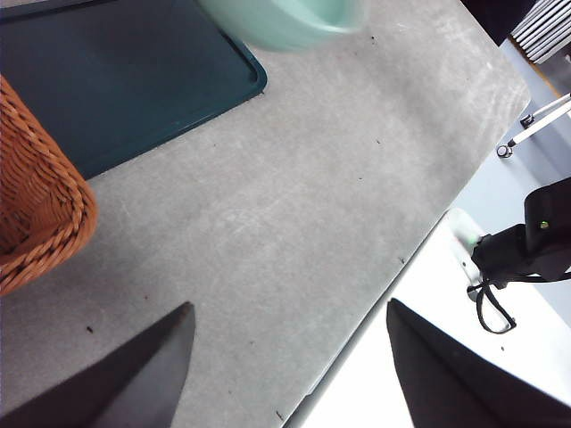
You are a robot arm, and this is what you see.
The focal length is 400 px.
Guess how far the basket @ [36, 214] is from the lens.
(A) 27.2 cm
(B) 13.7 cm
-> (A)
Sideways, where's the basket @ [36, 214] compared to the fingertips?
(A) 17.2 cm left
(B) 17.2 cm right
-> (A)
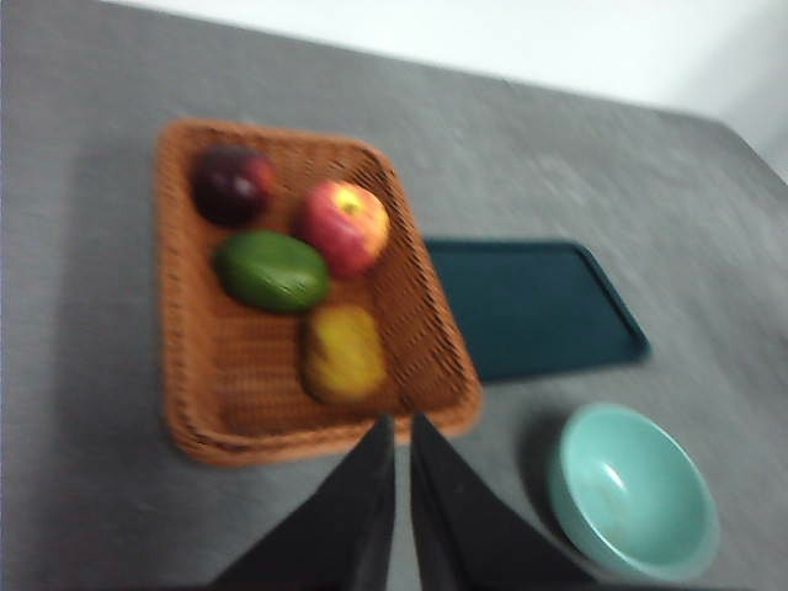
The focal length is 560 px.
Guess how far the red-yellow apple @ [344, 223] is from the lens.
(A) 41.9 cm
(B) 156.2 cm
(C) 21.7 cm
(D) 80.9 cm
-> (A)
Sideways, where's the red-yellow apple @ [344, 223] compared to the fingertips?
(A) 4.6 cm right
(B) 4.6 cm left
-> (B)
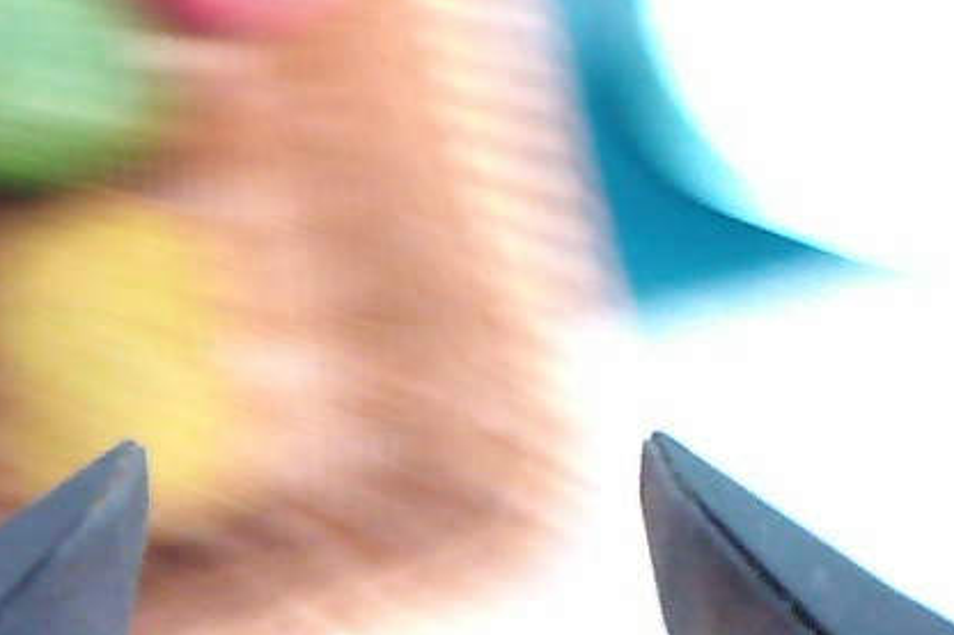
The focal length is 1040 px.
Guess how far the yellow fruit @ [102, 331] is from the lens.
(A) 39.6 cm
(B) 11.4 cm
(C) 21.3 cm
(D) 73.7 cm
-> (C)
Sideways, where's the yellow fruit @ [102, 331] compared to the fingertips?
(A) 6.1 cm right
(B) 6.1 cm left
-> (B)
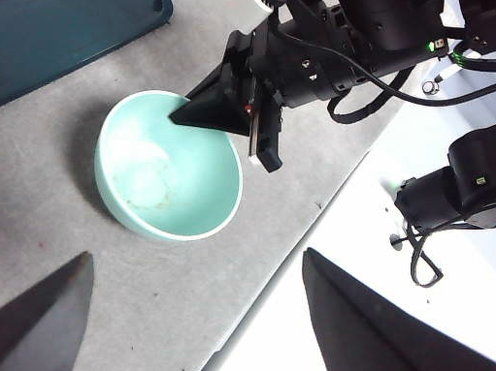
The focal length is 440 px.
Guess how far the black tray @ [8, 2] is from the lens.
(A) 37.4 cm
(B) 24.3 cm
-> (A)
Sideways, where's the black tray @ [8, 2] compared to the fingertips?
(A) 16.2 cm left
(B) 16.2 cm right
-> (A)
